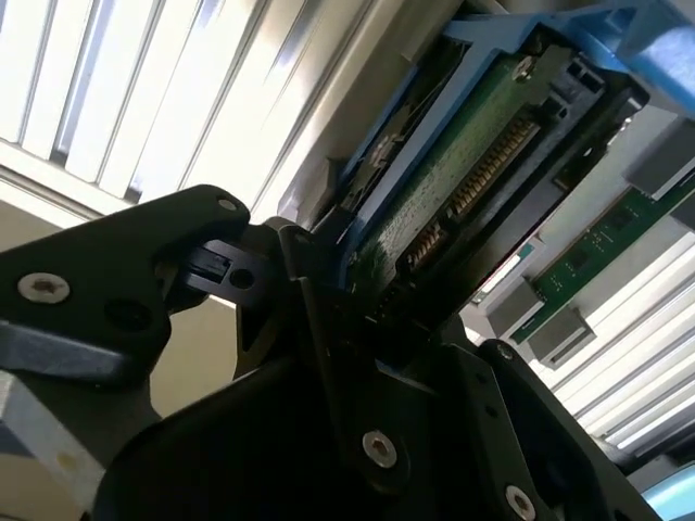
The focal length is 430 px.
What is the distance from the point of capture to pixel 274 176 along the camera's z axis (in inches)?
9.22

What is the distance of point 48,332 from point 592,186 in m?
0.246

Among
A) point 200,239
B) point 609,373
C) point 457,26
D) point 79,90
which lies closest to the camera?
point 200,239

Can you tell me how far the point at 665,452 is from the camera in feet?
1.146

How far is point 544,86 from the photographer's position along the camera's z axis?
0.093 metres

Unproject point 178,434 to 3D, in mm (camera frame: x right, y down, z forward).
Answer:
(-24, 26, 62)

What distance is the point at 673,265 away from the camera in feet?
0.854

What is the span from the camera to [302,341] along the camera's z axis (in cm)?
8.8

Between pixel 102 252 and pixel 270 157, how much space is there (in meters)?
0.158

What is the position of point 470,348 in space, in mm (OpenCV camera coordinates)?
(34, 25, 119)

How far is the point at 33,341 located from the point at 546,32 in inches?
4.85

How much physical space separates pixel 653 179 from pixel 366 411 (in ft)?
0.690

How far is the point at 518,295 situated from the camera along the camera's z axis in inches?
10.03

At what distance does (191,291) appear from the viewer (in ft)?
0.367

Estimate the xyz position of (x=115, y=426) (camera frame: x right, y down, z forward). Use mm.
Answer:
(-33, 24, 61)

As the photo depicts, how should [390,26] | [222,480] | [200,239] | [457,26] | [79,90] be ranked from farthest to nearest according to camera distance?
[79,90] → [390,26] → [457,26] → [200,239] → [222,480]

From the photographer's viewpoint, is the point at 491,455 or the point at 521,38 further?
the point at 521,38

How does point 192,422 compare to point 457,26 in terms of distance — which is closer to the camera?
point 192,422

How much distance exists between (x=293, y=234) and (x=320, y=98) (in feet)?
0.350

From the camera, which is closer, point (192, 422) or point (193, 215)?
point (192, 422)

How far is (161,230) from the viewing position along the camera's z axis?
0.299 ft

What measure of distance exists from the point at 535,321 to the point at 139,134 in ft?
0.788

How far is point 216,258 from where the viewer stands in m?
0.109
